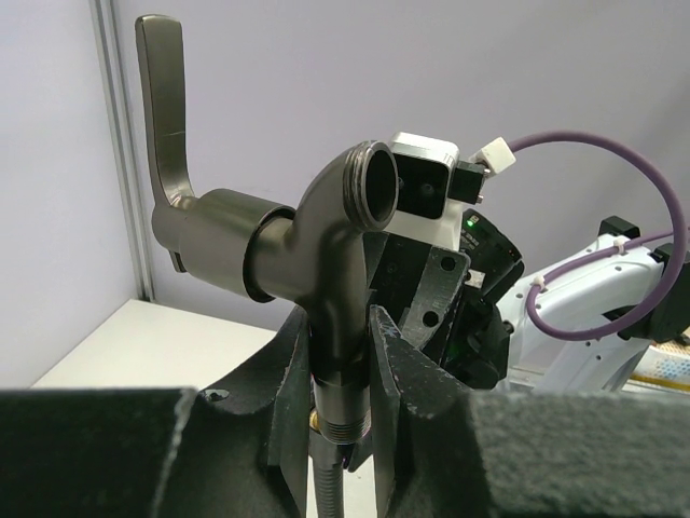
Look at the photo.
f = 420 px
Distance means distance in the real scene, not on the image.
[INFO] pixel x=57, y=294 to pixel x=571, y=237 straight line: 88.8 cm.
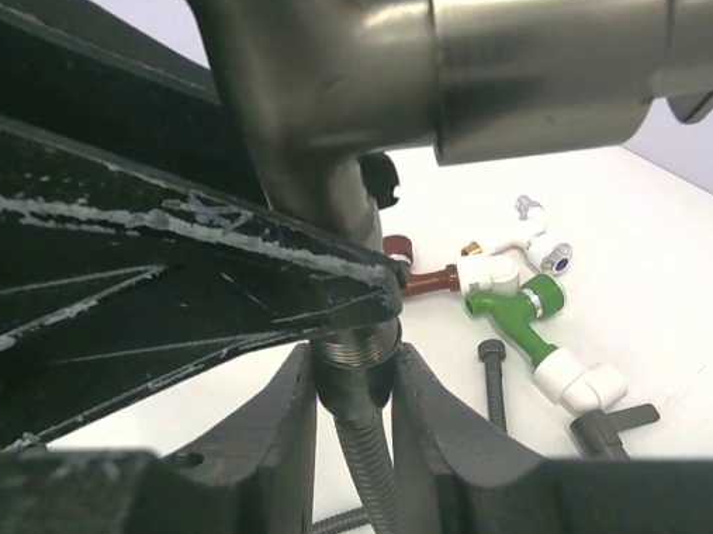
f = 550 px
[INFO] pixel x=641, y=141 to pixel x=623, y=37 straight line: 66.5 cm.
